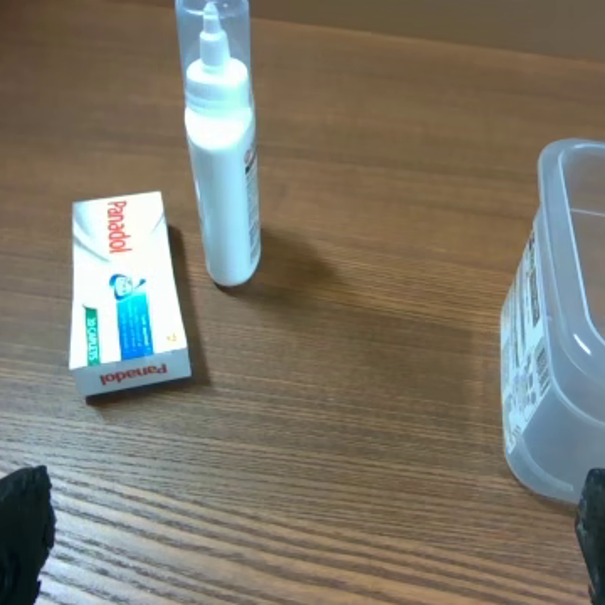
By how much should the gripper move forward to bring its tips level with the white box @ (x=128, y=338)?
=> 0.142 meters
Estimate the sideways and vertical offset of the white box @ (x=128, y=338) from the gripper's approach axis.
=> Left by 0.085 meters, down by 0.050 meters
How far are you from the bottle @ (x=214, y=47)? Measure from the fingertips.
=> 0.189 meters
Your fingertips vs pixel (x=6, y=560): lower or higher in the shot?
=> Higher
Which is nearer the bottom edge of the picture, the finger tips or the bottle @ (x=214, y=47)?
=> The finger tips
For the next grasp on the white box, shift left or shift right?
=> Left
